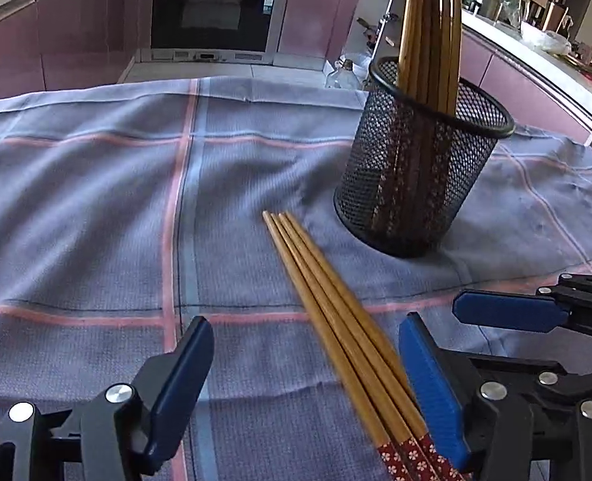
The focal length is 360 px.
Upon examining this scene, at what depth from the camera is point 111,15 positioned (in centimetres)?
127.9

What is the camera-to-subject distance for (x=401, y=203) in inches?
7.67

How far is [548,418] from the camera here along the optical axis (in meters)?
0.064

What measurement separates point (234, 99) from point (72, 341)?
0.791 ft

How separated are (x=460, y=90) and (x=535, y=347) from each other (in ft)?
0.567

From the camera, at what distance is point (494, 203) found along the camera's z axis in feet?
0.920

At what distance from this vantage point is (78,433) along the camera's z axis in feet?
0.212

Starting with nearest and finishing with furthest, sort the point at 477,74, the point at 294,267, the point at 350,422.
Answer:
the point at 350,422 < the point at 294,267 < the point at 477,74

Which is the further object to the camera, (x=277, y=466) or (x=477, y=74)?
(x=477, y=74)

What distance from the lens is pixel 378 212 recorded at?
20.6 centimetres

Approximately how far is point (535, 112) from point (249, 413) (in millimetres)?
930

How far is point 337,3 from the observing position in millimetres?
1938

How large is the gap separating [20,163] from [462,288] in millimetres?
312

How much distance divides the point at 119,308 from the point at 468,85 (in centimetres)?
24.2

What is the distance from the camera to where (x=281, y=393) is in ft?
0.482

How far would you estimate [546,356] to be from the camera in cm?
17.8

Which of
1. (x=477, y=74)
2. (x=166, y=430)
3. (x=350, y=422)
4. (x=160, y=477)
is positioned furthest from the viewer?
(x=477, y=74)

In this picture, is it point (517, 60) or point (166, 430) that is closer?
point (166, 430)

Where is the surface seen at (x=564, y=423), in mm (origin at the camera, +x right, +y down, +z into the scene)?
(64, 45, 61)

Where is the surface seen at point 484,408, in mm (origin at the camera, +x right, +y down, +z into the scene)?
(42, 39, 68)

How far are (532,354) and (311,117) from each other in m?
0.257

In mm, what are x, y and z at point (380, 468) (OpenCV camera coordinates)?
(35, 98, 129)

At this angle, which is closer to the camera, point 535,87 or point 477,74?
point 535,87
